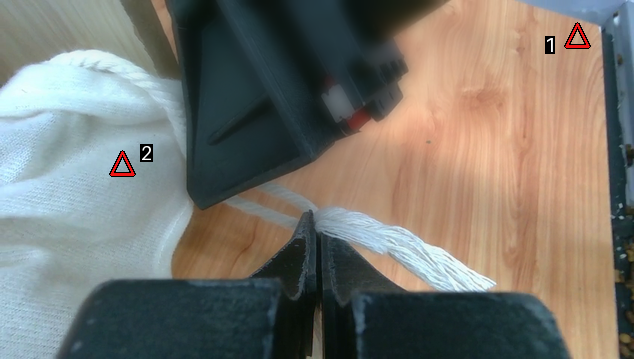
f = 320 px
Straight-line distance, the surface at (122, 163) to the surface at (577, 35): 435 millimeters.
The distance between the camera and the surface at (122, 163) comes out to 117 millimeters.
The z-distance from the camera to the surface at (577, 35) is 339 millimeters.
